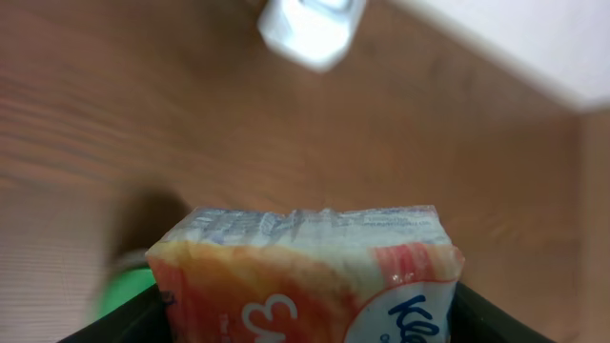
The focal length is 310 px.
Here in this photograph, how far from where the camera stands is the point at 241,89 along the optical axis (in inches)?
13.15

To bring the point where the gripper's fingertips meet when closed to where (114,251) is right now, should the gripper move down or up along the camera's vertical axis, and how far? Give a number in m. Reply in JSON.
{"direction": "down", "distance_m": 0.036}

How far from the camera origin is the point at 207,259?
6.8cm

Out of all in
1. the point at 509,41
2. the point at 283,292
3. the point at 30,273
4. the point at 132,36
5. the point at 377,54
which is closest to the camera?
the point at 283,292

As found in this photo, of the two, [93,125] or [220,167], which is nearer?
[93,125]

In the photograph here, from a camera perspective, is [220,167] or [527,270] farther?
[527,270]

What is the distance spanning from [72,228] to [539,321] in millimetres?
782

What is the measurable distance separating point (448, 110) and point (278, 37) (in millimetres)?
304

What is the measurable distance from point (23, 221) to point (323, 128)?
0.974 feet

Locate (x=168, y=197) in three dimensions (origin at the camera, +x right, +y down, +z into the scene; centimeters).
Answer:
(-13.3, 2.4, 29.5)

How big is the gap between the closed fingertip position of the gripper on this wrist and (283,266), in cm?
3.2

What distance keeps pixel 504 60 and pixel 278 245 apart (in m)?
0.678

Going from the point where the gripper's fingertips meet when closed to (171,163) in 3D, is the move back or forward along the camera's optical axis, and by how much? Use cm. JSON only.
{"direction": "forward", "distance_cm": 20.2}

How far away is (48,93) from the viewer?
0.254 metres

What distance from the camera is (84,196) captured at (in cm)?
26.3

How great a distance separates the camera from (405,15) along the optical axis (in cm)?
45.9

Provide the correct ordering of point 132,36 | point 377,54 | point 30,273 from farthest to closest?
point 377,54, point 132,36, point 30,273

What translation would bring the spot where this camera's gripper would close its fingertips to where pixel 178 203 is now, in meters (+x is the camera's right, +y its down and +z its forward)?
(-0.123, -0.004, 0.204)

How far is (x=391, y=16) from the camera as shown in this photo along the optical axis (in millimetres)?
445

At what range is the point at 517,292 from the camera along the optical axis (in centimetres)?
57.0

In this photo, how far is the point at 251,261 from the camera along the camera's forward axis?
0.067 meters

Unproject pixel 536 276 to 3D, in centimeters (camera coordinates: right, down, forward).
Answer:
(45.1, 20.6, 60.3)

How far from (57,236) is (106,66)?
6.01 inches

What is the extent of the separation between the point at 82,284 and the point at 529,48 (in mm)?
755

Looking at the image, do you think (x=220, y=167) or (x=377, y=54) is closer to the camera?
(x=220, y=167)

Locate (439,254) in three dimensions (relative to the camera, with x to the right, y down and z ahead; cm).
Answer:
(2.9, 1.8, 6.7)

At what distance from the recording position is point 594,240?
2.311 ft
